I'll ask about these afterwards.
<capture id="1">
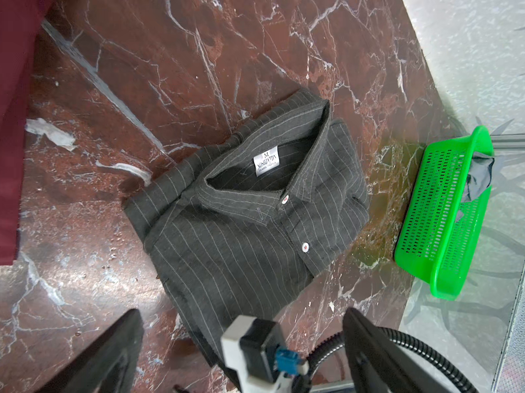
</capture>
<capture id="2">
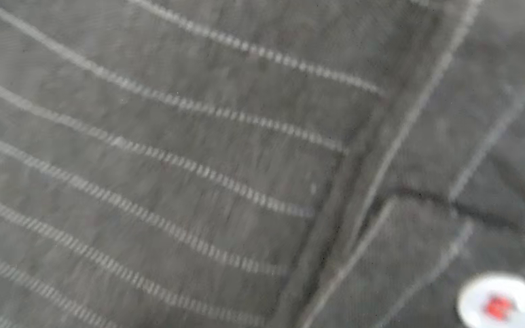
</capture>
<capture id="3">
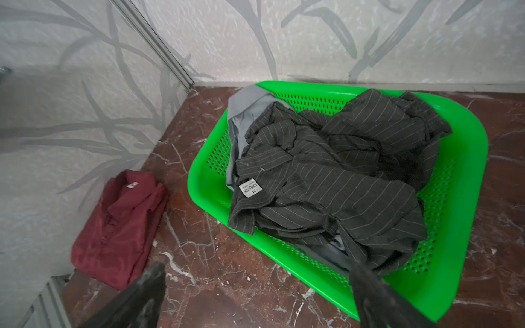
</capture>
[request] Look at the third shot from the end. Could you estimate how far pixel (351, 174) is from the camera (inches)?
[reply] 12.4
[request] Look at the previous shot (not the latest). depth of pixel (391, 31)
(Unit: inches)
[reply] 3.2
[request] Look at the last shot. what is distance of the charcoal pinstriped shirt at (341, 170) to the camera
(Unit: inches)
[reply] 9.4
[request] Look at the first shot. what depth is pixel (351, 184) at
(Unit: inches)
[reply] 12.6
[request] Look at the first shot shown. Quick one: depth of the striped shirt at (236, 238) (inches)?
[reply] 9.4
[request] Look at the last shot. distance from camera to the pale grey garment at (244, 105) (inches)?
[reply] 14.4
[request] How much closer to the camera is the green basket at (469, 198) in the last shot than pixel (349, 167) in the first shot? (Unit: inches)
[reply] 5.2
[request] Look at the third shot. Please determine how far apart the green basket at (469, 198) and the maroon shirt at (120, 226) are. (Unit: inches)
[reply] 25.2
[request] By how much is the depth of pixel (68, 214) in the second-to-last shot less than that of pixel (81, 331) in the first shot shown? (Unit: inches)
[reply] 4.1
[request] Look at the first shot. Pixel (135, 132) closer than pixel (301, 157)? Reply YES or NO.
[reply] YES.
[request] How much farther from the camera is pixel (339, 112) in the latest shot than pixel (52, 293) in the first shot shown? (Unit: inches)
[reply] 5.5
